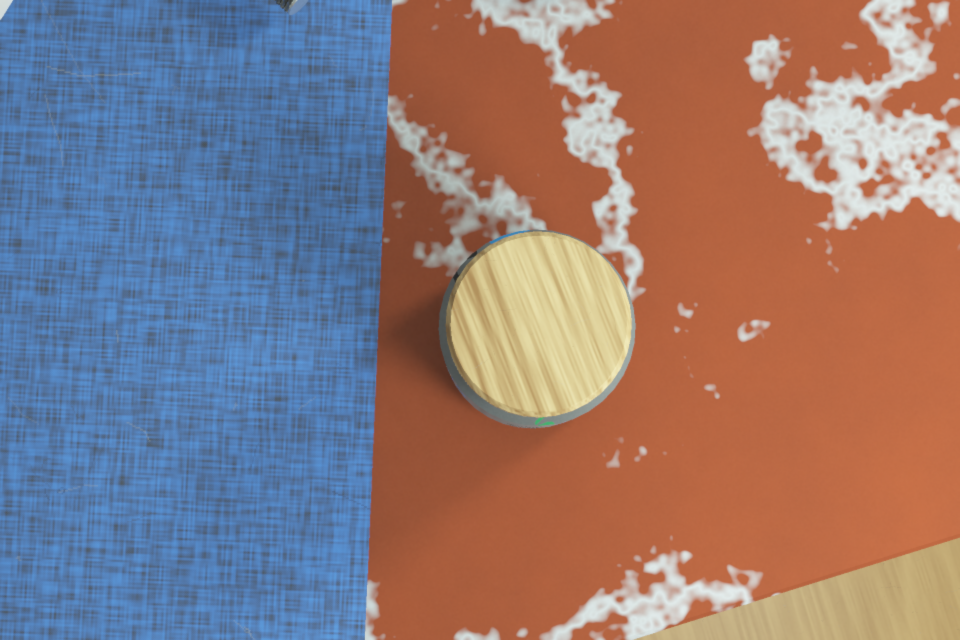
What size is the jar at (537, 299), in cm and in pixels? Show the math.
Actual size ≈ 7.9 cm
Edge pixels: (537, 230), (537, 427)
Size in the image = 427 − 230 = 197 px
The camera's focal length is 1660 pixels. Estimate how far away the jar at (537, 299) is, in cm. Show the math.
Depth = focal length × actual size ÷ size in the image = 1660 × 7.9 ÷ 197 = 66.6 cm
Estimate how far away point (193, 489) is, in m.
0.74
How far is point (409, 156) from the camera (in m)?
0.76
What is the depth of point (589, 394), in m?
0.65
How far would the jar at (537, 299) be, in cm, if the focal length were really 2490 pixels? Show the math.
Depth = focal length × actual size ÷ size in the image = 2490 × 7.9 ÷ 197 = 99.9 cm
